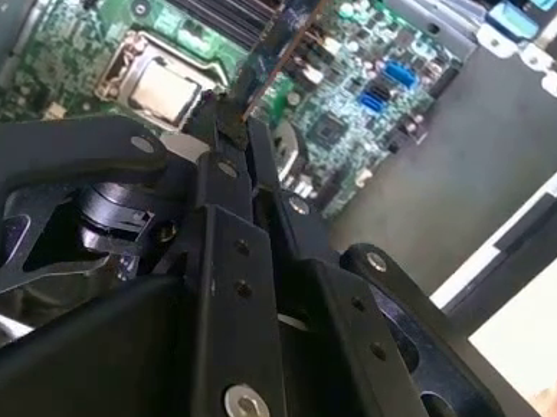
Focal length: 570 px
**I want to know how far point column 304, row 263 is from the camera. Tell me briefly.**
Looks like 10.3 centimetres.

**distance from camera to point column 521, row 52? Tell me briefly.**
About 22.3 centimetres.

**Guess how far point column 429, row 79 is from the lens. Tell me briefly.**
The camera is 37.6 centimetres from point column 429, row 79.

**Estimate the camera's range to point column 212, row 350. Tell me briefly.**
About 6.9 centimetres.

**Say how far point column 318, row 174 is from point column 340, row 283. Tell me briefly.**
approx 31.3 centimetres

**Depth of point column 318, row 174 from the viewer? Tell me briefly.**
Somewhere near 40.8 centimetres.

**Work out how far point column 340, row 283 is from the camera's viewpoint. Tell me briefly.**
Its depth is about 9.7 centimetres.

